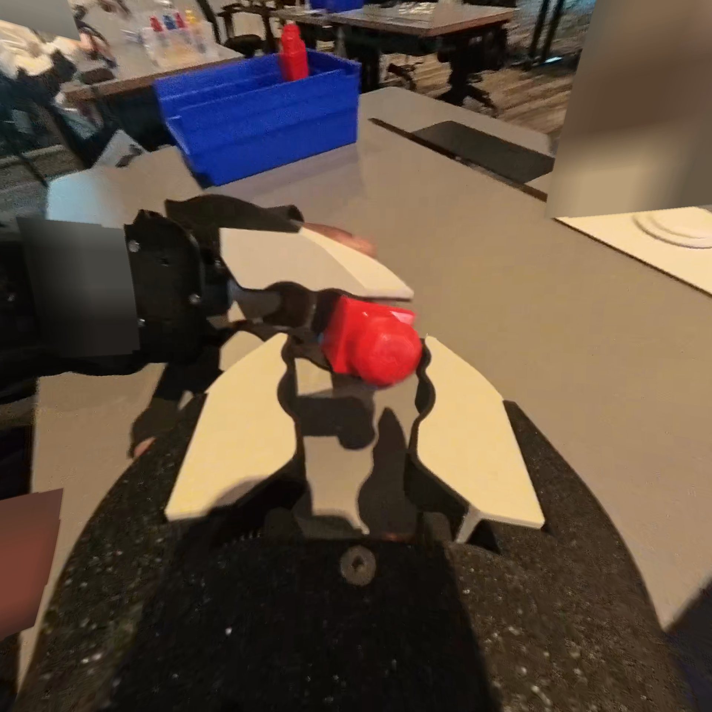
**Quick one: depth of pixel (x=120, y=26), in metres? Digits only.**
1.649

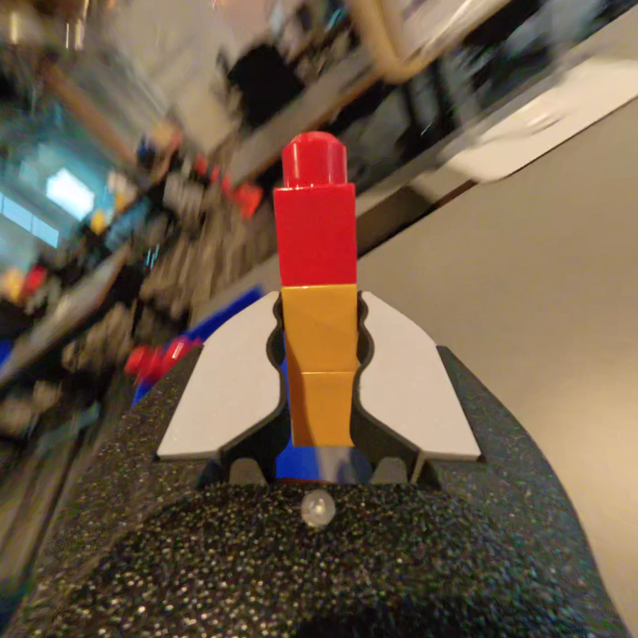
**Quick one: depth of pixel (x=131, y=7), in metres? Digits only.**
4.764

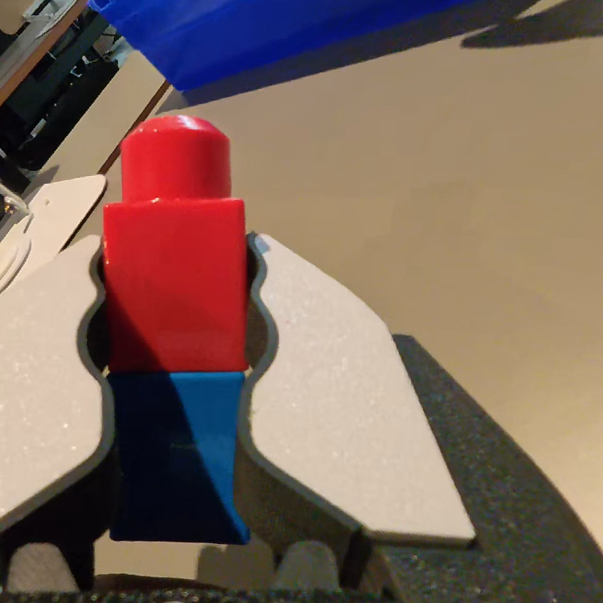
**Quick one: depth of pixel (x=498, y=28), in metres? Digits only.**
0.265

